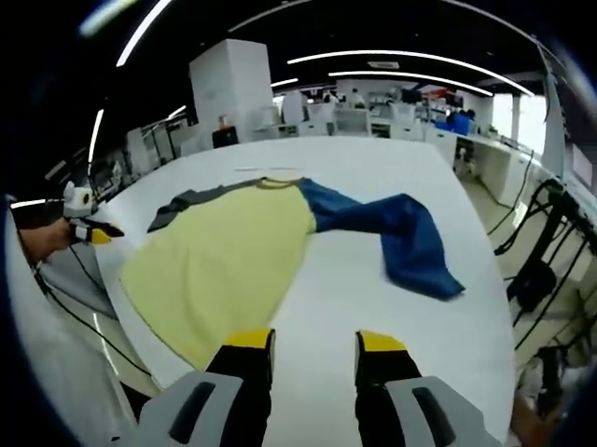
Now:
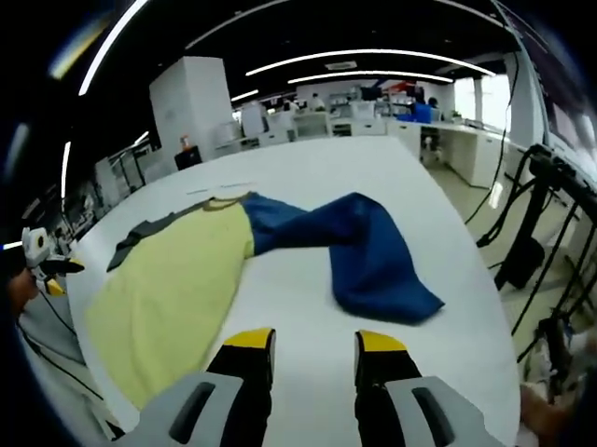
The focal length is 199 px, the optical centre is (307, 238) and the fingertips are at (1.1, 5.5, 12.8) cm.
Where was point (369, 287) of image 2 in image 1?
[412, 268]
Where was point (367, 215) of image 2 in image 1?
[414, 214]
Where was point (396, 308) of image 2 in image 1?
[431, 286]
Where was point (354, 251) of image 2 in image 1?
[401, 240]
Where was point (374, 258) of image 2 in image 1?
[417, 247]
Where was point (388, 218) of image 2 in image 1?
[429, 218]
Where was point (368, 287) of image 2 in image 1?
[412, 268]
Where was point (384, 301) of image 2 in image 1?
[423, 279]
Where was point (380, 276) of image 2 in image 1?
[421, 260]
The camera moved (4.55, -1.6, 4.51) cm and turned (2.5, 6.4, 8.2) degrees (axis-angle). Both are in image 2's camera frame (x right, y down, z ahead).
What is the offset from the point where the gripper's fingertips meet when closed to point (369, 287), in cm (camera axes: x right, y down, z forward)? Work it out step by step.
Same point in image 1: (412, 268)
Lens distortion: large, but it has little effect on this depth
Without the rotation = (412, 268) rotated by (-2.5, -6.4, -8.2) degrees = (389, 262)
Disparity in y = 262 - 287 = -25 px
Pixels from centre = 262 - 238 = 24 px
Depth = (focal length * move down - pixels from centre * move ahead) / disparity = (199 * (-1.6) - 24 * 4.51) / (-25) = (-318.4 - 108.24) / (-25) = -426.64 / (-25) = 17.1 cm
Right of the camera ≈ 5.6 cm
Down from the camera ≈ 4.5 cm
Offset = (right, down, depth) - fingertips = (5.6, 4.5, 17.1) - (1.1, 5.5, 12.8) = (4.5, -1.0, 4.3) cm
Is that point where the fingertips would close? no
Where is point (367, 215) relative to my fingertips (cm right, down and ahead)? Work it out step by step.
Same point in image 1: (414, 214)
Lens distortion: too large to triangulate
Depth ≈ 21.7 cm
Right of the camera ≈ 6.7 cm
Down from the camera ≈ -2.6 cm
Offset = (right, down, depth) - fingertips = (6.7, -2.6, 21.7) - (1.1, 5.5, 12.8) = (5.6, -8.1, 8.9) cm
Is that point where the fingertips would close? no
